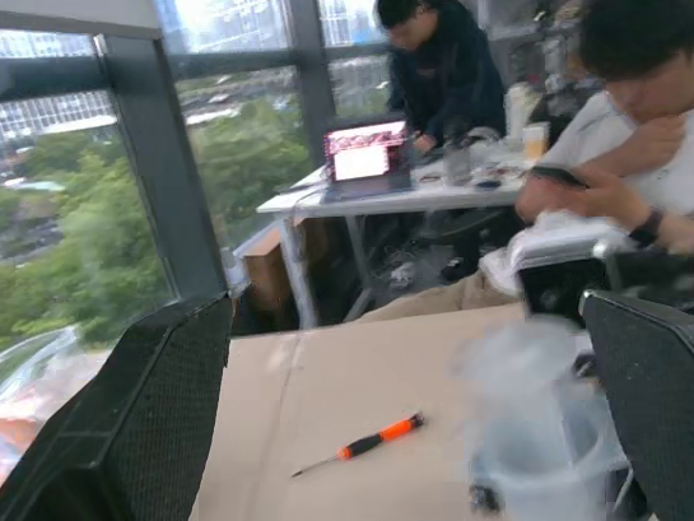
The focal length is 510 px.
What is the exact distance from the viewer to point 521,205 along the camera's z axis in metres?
1.099

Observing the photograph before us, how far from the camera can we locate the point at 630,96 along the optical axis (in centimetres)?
90.6

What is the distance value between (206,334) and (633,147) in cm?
108.3

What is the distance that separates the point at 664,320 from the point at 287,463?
433 mm

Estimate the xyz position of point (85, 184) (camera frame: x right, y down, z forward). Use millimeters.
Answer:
(-710, -208, 1391)

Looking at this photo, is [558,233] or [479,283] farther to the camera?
[479,283]

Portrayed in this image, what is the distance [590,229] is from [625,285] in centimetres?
2.8

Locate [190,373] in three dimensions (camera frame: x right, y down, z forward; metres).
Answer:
(-0.024, 0.018, 0.077)

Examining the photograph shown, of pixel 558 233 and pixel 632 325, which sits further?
pixel 558 233

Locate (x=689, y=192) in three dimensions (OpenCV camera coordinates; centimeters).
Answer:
(63.2, -12.5, 90.1)

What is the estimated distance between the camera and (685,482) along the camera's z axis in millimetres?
68

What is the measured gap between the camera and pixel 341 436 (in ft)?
1.566

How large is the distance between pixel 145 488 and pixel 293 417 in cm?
47.3

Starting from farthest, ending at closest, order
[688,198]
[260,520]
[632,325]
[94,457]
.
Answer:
[688,198] > [260,520] > [632,325] > [94,457]

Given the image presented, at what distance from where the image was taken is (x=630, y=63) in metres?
0.852

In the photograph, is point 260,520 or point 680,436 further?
point 260,520

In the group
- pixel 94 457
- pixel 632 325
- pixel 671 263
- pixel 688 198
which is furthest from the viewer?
pixel 688 198

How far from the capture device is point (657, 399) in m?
0.075

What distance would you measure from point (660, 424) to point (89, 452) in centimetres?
8.0

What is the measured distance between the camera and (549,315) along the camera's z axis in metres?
0.221

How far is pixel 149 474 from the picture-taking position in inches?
2.54

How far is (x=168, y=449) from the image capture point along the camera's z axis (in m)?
0.069

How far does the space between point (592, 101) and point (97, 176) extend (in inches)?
51.00
